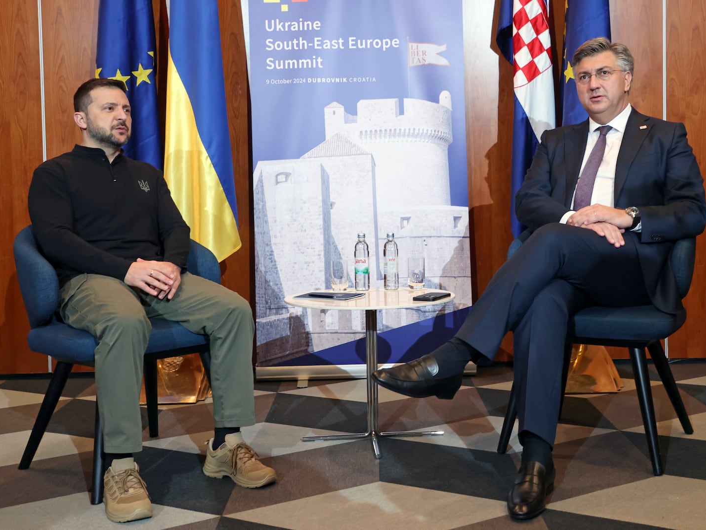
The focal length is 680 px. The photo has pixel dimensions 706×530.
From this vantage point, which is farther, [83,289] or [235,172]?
[235,172]

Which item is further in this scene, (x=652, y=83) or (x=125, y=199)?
(x=652, y=83)

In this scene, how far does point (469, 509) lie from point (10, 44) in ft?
11.2

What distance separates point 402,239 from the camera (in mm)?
3559

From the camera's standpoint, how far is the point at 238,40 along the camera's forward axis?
3.79 meters

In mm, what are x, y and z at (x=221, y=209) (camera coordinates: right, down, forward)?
(-667, -282, 3437)

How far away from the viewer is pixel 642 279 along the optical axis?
224 cm

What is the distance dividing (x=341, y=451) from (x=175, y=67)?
210 centimetres

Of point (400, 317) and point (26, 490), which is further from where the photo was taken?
point (400, 317)

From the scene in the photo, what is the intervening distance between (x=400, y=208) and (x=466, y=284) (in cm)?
54

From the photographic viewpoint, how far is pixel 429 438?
2.54 metres

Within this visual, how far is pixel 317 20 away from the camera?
11.7ft

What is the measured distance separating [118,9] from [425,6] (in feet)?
5.14

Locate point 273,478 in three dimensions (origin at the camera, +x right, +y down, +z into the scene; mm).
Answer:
(-252, 671, 2131)

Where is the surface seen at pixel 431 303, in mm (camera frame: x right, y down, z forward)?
(278, 136, 2373)

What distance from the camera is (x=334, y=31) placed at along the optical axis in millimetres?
3582

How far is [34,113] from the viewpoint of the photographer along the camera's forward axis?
12.3 ft

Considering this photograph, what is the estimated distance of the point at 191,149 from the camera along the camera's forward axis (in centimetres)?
342

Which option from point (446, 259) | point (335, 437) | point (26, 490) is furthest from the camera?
point (446, 259)

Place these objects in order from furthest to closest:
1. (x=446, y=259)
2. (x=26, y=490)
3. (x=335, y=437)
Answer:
(x=446, y=259)
(x=335, y=437)
(x=26, y=490)

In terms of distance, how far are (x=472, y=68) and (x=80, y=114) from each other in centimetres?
218

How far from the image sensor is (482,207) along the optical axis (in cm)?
385

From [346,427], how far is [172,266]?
0.97 m
